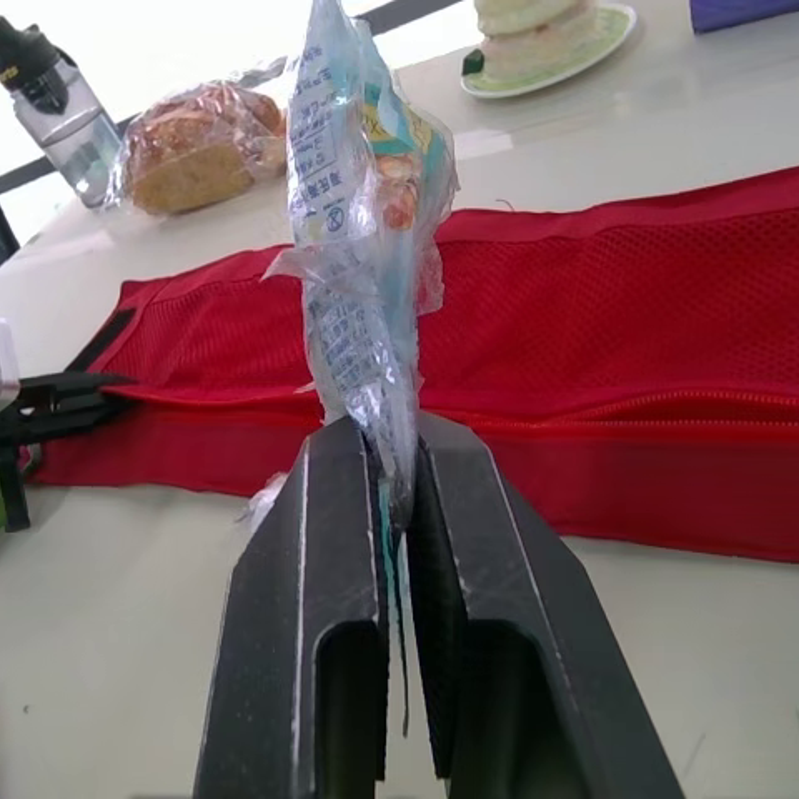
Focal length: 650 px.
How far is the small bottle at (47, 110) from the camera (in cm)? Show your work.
True size ≈ 8.1 cm
Edges: (24, 125), (87, 85)
Size in pixels = √((87 − 24)² + (125 − 85)²) = 75 px
Depth = focal length × true size ÷ size in pixels = 650 × 8.1 ÷ 75 = 70.2 cm
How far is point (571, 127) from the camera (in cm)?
38.5
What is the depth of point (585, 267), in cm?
27.2
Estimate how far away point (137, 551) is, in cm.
30.2
